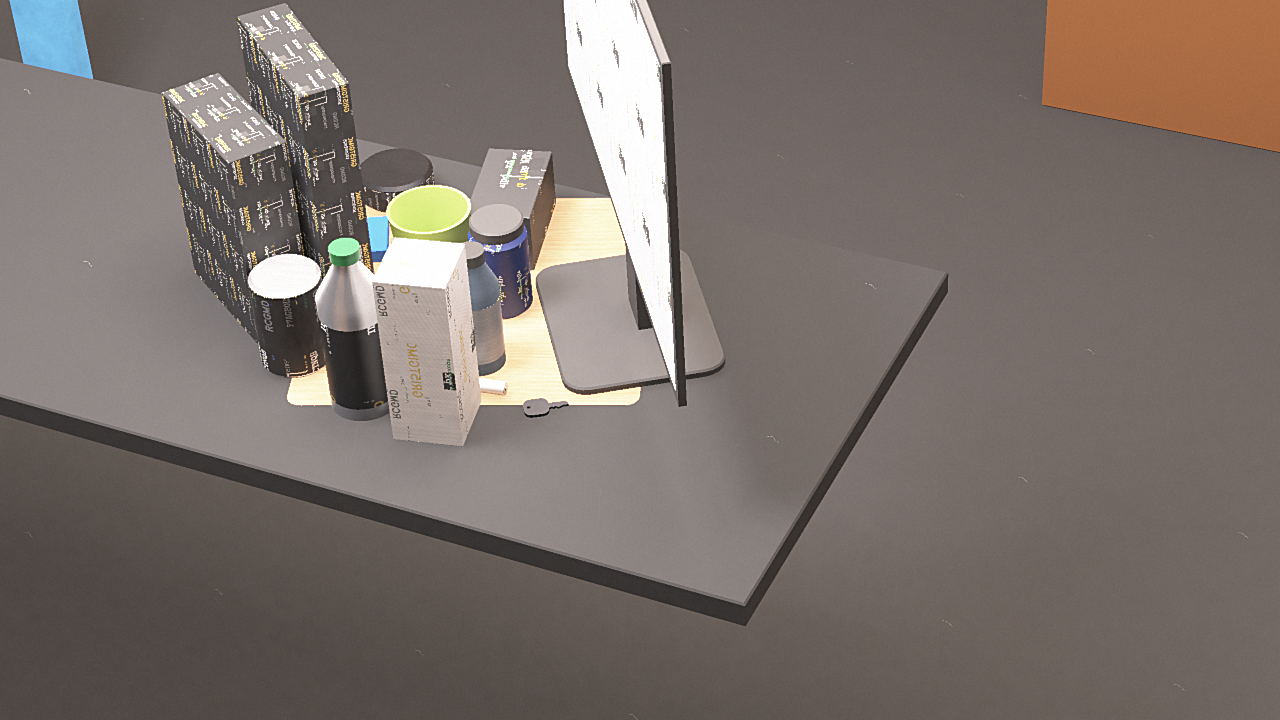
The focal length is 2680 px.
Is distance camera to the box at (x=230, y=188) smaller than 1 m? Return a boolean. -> false
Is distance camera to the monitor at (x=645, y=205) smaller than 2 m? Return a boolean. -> false
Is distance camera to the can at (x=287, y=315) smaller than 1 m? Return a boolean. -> false
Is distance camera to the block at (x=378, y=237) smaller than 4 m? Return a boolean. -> true
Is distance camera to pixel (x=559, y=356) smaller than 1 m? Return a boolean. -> false
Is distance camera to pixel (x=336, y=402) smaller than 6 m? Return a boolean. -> true
